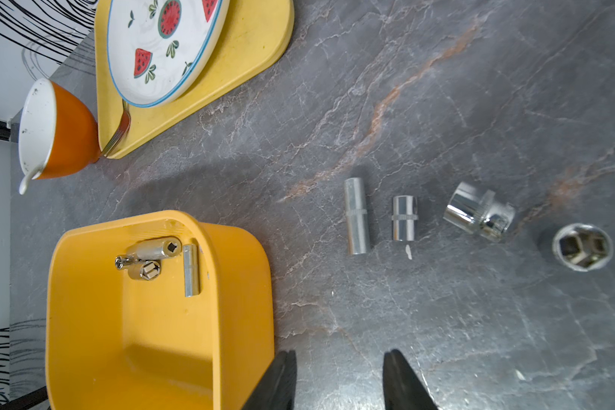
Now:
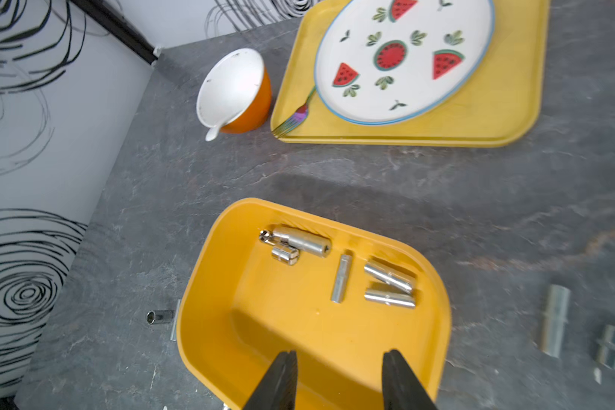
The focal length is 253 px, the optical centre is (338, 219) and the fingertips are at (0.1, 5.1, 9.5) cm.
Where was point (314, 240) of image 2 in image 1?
[156, 244]
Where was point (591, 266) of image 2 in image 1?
[379, 142]
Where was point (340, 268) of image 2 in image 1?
[185, 261]
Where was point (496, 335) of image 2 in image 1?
[324, 257]
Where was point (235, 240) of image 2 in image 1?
[91, 280]
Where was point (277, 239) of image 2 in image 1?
[131, 259]
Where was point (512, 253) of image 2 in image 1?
[317, 166]
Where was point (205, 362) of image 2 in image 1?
out of view
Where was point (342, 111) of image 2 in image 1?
[147, 99]
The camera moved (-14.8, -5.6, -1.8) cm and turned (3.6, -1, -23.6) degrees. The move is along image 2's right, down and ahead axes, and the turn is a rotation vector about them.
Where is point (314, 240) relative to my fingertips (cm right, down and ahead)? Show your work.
In image 1: (156, 244)
Lens distortion: small
Without the rotation = (156, 244) rotated by (-3.6, 1, 23.6) degrees = (165, 186)
Shift in x = 165 - 314 = -149 px
Pixels from centre = 165 - 338 = -173 px
Depth = (focal length * move right - pixels from centre * move ahead) / shift = (253 * (-14.8) - (-173) * (-1.8)) / (-149) = (-3744.4 - 311.4) / (-149) = -4055.8 / (-149) = 27.2 cm
Right of the camera: about -2.6 cm
Down from the camera: about 2.1 cm
From the fingertips = (right, down, depth) - fingertips = (-2.6, 2.1, 27.2) - (0.1, 5.1, 9.5) = (-2.7, -3.0, 17.7) cm
Between the fingers? no
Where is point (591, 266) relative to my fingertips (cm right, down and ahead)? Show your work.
In image 1: (379, 142)
Lens distortion: small
Without the rotation = (379, 142) rotated by (-3.6, 1, 23.6) degrees = (407, 182)
Shift in x = 407 - 591 = -184 px
Pixels from centre = 407 - 338 = 69 px
Depth = (focal length * move right - pixels from centre * move ahead) / shift = (253 * (-14.8) - 69 * (-1.8)) / (-184) = (-3744.4 - (-124.2)) / (-184) = -3620.2 / (-184) = 19.7 cm
Right of the camera: about 19.9 cm
Down from the camera: about 3.4 cm
From the fingertips = (right, down, depth) - fingertips = (19.9, 3.4, 19.7) - (0.1, 5.1, 9.5) = (19.8, -1.7, 10.2) cm
Between the fingers? no
